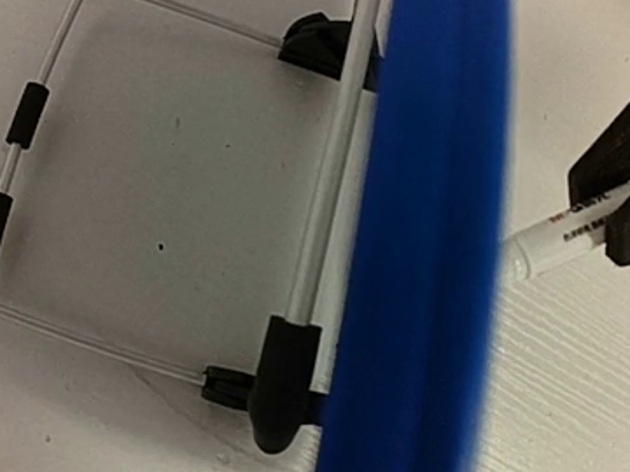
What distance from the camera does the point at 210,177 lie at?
0.828 feet

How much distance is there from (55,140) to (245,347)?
0.394 feet

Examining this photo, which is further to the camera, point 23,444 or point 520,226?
point 520,226

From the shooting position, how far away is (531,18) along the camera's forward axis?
32.9cm

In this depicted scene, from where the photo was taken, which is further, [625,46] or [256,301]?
[625,46]

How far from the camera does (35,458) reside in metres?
0.204

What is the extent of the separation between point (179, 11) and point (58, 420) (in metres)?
0.193

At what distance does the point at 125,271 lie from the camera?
0.233 m

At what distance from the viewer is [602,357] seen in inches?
11.00

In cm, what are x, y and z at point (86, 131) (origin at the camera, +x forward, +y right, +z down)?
(24.3, -9.9, -4.5)

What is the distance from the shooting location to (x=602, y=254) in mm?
295

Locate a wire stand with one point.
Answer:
(37, 154)

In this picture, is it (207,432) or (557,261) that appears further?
(207,432)

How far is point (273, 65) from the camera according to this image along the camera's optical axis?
0.901 ft

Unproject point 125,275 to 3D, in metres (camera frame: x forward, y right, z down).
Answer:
(0.232, -0.077, 0.016)

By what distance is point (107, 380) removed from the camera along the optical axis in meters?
0.219

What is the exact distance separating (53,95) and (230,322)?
128mm

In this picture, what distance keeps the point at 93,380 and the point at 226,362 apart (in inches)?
2.12
